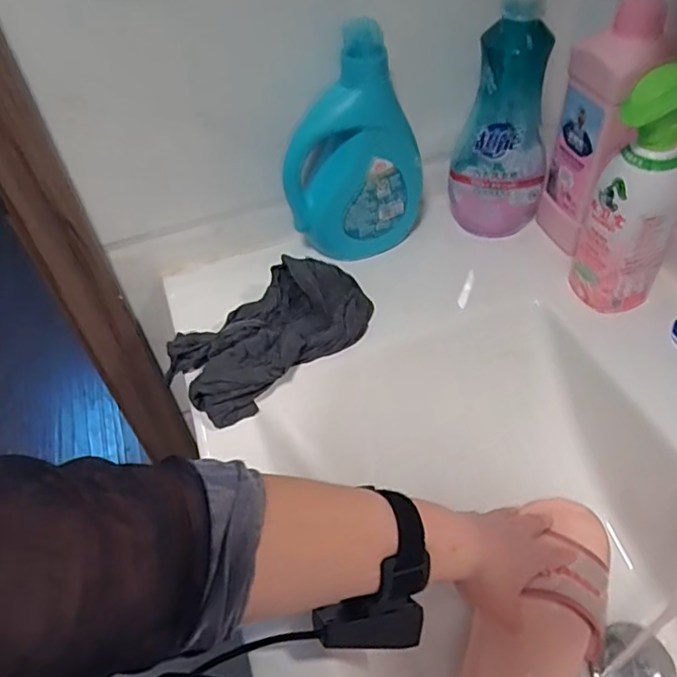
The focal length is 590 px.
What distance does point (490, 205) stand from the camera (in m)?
0.660

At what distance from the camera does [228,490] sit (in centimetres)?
29.7

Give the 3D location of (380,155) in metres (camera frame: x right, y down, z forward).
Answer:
(0.042, -0.182, 0.589)

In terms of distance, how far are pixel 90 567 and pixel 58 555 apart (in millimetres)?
17

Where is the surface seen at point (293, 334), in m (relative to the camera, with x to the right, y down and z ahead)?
(-0.044, -0.004, 0.574)

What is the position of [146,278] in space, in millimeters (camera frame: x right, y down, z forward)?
(-219, -68, 677)

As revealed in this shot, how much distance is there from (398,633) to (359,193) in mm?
408

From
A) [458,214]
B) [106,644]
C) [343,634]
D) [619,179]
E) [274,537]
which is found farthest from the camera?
[458,214]

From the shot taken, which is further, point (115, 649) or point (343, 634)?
point (343, 634)

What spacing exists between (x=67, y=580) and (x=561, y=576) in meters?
0.419

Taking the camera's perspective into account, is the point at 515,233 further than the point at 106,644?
Yes

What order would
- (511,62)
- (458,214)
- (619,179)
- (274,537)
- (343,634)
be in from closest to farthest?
1. (274,537)
2. (343,634)
3. (619,179)
4. (511,62)
5. (458,214)

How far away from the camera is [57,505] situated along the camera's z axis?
0.771 ft

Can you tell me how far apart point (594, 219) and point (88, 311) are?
54.9 centimetres

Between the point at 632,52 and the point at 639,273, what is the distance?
19.7 centimetres

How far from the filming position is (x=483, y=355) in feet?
2.068

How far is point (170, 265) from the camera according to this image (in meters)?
0.677

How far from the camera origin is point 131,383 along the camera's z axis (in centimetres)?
76.4

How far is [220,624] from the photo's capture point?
293mm

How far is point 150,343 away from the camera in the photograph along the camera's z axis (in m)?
0.733

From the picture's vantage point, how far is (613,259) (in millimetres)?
550

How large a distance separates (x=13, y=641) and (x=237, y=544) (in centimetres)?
10.5

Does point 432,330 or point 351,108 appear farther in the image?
point 432,330
